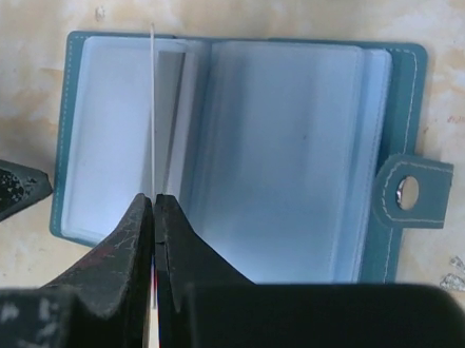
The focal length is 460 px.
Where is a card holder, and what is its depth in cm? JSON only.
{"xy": [286, 115], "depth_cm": 17.4}
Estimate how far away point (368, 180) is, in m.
0.158
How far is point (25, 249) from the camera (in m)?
0.244
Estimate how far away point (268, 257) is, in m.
0.175
